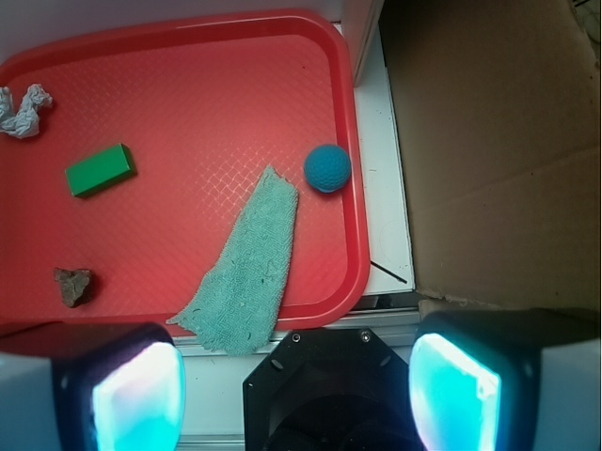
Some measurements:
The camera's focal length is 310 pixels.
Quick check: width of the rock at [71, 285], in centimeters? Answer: 2.6 cm
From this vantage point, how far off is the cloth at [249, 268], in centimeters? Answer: 28.2 cm
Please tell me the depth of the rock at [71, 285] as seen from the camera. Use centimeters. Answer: 27.3 cm
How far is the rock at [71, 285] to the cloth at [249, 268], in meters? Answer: 0.164 m
